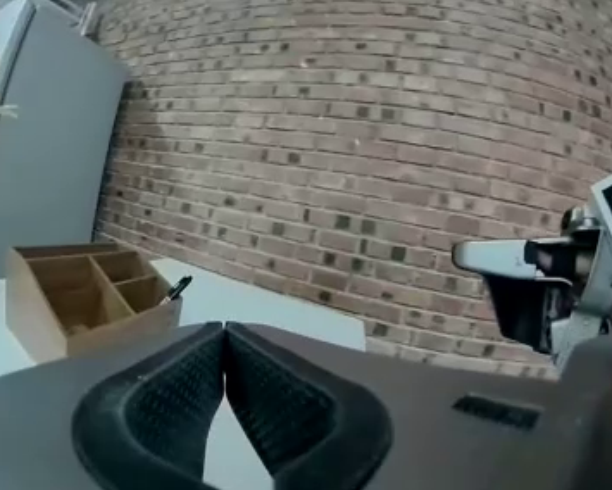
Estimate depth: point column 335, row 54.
The camera is separated from point column 335, row 54 by 30.4 inches.
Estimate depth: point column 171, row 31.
The camera is separated from point column 171, row 31 by 32.3 inches.
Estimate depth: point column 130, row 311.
The camera is separated from point column 130, row 311 by 10.5 inches.
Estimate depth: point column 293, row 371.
The camera is separated from point column 293, row 371 by 3.2 inches.
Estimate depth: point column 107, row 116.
The camera is separated from point column 107, row 116 by 30.7 inches.
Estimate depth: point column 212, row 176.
The camera is separated from point column 212, row 176 by 33.9 inches.
